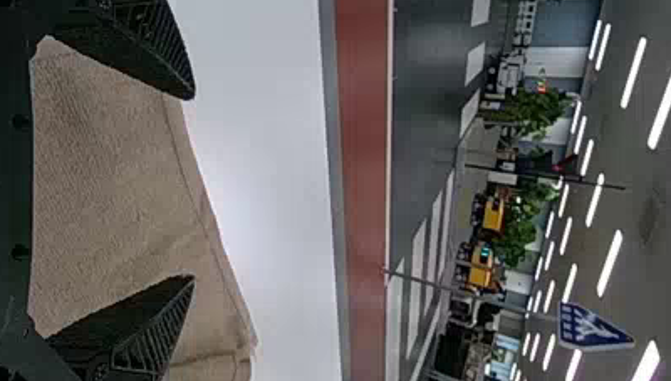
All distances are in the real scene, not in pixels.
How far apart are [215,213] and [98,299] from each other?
4.36 inches

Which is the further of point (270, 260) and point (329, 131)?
point (329, 131)

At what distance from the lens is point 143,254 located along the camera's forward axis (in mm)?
263

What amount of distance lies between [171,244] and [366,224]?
9.096ft

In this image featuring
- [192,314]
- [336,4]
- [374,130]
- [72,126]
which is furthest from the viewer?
[374,130]

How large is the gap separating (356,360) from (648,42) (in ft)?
23.758

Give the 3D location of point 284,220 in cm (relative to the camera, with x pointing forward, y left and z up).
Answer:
(42.3, 5.9, -3.5)

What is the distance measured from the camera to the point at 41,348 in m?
0.105

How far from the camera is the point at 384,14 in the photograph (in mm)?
2656

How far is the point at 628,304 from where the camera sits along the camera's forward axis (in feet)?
16.112

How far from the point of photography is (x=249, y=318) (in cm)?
39.4

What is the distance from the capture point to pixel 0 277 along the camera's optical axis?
0.097 metres

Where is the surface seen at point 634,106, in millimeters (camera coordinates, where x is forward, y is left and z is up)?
(6230, -5224, 1465)

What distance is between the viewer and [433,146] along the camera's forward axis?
479.3 cm

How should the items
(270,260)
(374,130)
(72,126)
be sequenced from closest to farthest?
(72,126)
(270,260)
(374,130)

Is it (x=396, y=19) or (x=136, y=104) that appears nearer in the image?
(x=136, y=104)

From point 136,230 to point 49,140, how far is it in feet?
0.269

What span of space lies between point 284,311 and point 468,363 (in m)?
9.322

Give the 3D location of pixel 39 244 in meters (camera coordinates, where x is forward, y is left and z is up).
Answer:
(0.202, 0.165, -0.030)

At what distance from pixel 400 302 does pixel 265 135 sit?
4485mm

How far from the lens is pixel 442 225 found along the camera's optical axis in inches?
243.42

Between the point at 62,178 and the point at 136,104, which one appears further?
the point at 136,104

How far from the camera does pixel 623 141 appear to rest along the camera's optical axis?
654.2 cm
